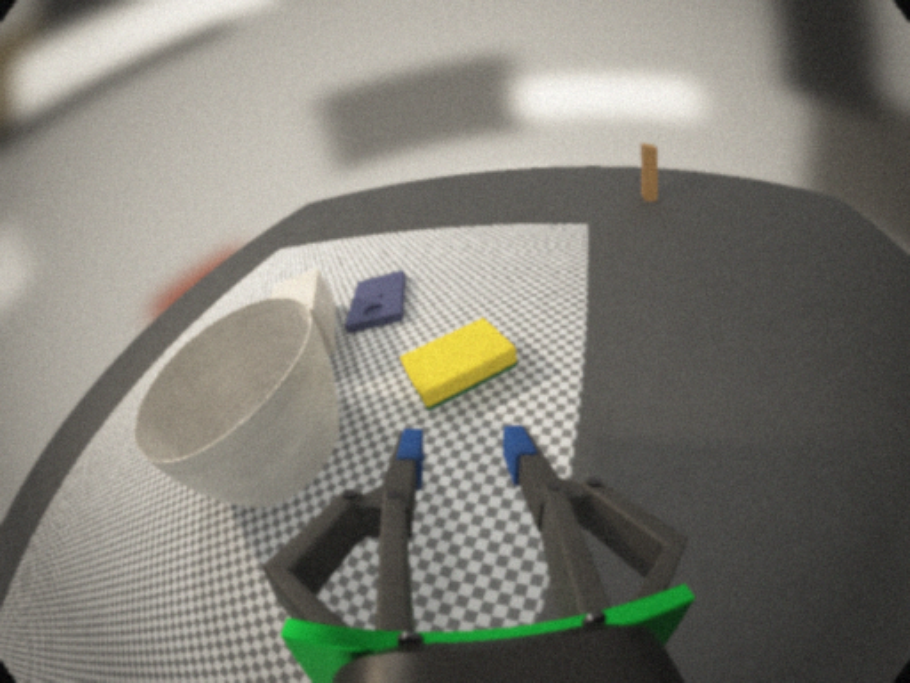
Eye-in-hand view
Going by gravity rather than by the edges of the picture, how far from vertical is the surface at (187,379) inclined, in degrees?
7

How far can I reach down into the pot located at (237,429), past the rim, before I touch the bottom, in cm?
11.1

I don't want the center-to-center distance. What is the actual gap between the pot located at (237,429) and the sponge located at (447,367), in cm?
7.2

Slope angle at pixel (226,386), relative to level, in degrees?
74

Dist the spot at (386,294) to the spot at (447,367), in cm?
20.9

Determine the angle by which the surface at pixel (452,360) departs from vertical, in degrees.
90

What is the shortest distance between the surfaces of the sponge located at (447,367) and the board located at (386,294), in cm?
9.7

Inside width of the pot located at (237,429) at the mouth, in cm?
21.1

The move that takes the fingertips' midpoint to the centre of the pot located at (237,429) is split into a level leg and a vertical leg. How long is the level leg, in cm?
24.6

